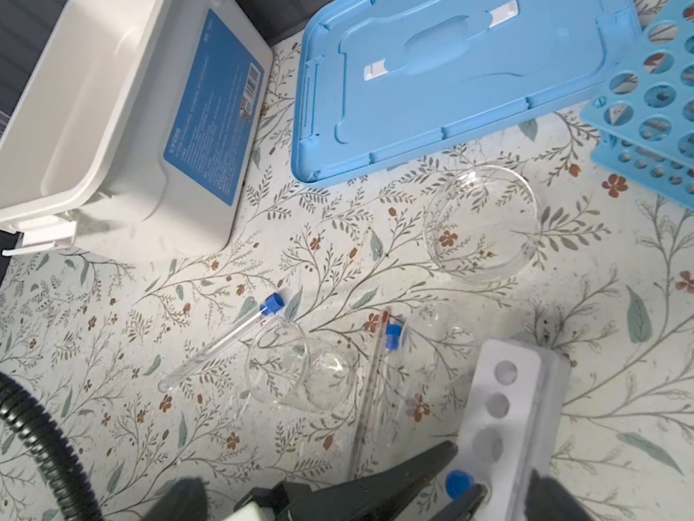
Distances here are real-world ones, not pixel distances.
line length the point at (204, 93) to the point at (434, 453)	42 cm.
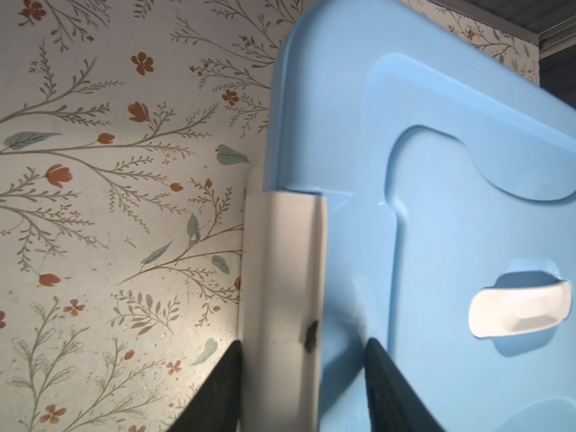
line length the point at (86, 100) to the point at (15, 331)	17 cm.
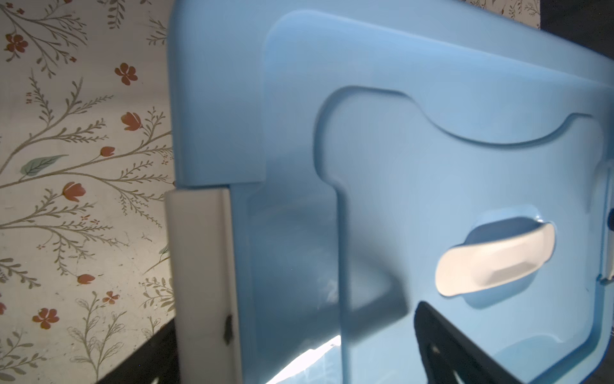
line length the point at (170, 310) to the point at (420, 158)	26 cm.
